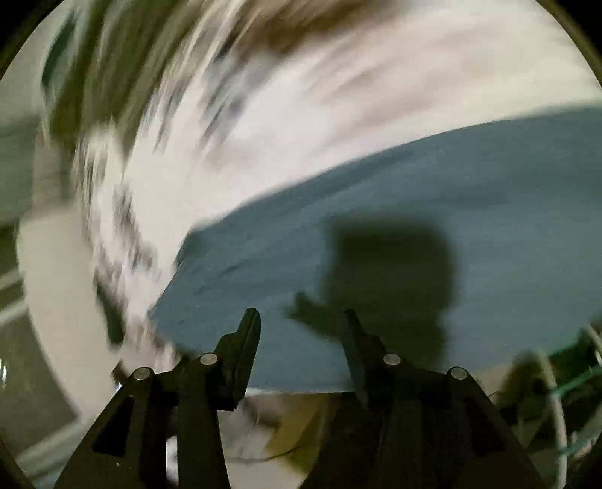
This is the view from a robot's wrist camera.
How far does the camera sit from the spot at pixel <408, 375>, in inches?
2.7 inches
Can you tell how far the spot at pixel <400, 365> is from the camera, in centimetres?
7.5 centimetres
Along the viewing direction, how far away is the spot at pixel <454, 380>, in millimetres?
60 millimetres
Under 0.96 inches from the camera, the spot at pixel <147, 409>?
nope
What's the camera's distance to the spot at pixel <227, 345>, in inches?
3.6 inches
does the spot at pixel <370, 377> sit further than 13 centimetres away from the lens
nope
